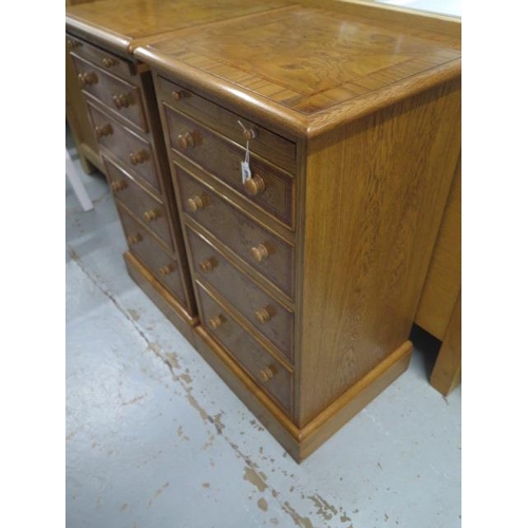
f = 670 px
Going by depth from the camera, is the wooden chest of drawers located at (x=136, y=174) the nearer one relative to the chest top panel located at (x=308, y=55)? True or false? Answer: False
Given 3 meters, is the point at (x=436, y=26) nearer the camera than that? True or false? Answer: True
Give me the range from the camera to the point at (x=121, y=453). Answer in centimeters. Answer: ~164.4 centimeters
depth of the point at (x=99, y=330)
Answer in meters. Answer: ~1.996 meters
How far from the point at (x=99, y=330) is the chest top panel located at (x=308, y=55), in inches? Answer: ~43.9 inches
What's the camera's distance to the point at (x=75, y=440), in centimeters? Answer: ~168.0 centimeters
